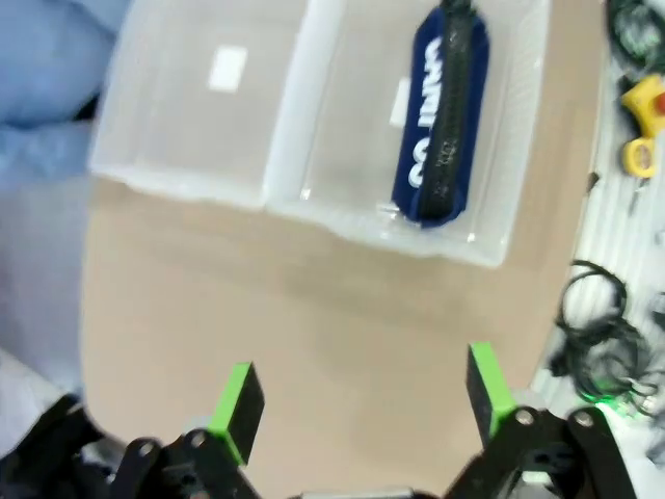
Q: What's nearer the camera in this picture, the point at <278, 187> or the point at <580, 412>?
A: the point at <580, 412>
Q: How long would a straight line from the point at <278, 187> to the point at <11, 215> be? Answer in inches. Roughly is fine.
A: 82 in
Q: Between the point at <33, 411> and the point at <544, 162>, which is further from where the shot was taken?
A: the point at <33, 411>
